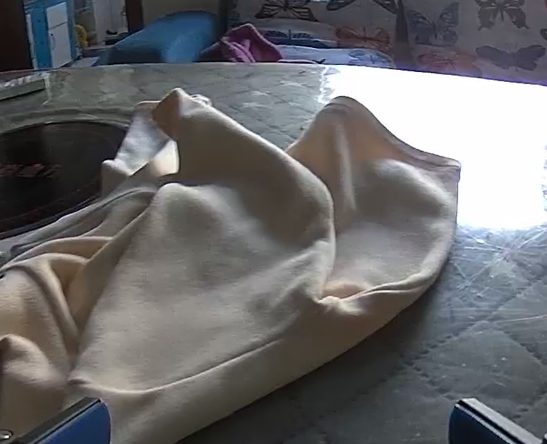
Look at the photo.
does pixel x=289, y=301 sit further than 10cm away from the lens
yes
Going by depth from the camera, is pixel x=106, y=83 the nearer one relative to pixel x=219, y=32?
yes
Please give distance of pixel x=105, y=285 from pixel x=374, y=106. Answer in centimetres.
approx. 37.2cm
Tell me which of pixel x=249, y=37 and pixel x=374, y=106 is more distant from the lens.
pixel x=249, y=37
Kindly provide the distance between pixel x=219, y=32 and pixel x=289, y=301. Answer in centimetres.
approx. 180.3cm
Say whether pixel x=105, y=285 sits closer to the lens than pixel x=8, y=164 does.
yes
